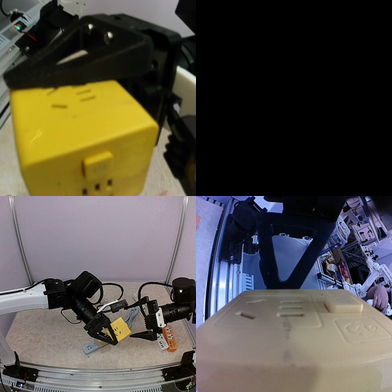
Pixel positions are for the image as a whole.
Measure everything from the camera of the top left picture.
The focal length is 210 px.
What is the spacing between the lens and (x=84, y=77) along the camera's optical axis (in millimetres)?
105

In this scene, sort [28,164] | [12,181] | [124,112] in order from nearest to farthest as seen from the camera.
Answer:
[28,164] < [124,112] < [12,181]

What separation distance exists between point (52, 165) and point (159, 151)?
72.3cm

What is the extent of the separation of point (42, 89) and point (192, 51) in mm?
131

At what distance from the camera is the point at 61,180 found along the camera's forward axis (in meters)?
0.076

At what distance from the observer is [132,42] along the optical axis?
0.345 ft

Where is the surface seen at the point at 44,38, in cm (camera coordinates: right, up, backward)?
(-15.2, 16.9, -56.8)

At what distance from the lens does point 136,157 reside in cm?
8.8

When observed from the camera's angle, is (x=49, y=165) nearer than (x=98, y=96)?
Yes

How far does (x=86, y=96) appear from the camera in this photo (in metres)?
0.098

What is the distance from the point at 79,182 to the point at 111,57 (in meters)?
0.060

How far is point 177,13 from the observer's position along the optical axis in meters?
0.189

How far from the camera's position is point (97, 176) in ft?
0.265

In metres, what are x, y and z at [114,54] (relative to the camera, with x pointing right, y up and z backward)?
(0.008, 0.022, -0.103)

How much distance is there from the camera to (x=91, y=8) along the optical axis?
72.7 cm

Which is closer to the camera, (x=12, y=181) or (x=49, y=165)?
(x=49, y=165)

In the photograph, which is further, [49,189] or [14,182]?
[14,182]

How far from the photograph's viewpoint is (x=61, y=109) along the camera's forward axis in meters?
0.090

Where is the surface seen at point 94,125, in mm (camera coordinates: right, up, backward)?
(-1, -11, -81)

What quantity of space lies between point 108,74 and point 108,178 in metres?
0.052

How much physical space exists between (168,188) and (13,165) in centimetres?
52.6

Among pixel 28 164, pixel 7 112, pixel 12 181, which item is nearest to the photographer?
pixel 28 164

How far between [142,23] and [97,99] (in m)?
0.068
